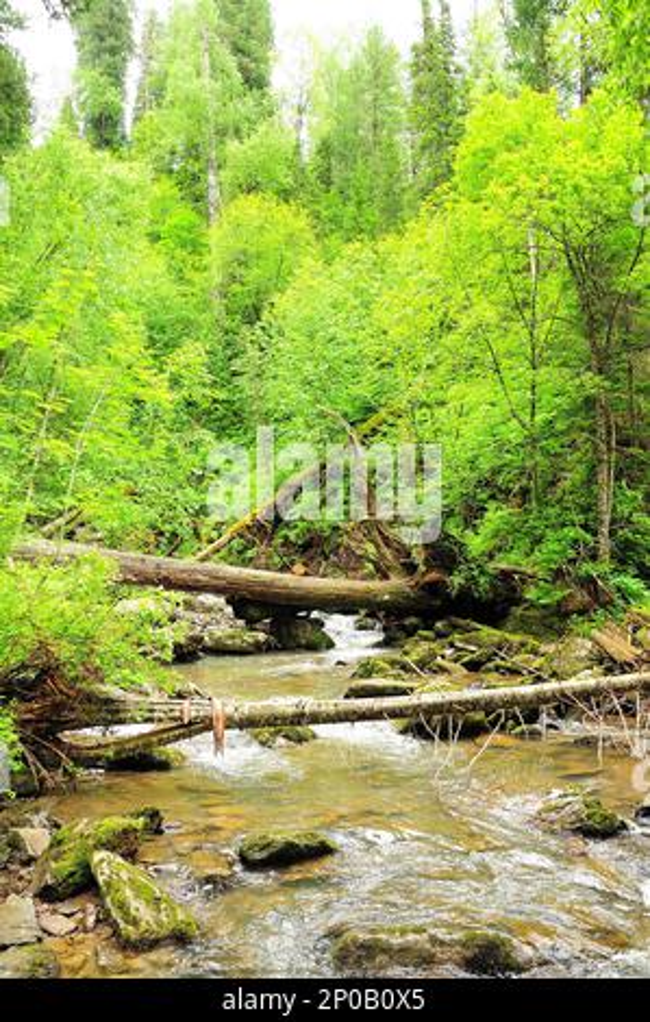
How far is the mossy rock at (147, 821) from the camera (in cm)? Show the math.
Opposite edges: (130, 816), (163, 816)
Real size: about 25.0 cm
Apparent size = 163 - 130 = 33 px
Focal length: about 810 px
Distance from the camera = focal length * real size / apparent size = 810 * 25.0 / 33 = 613.6 cm
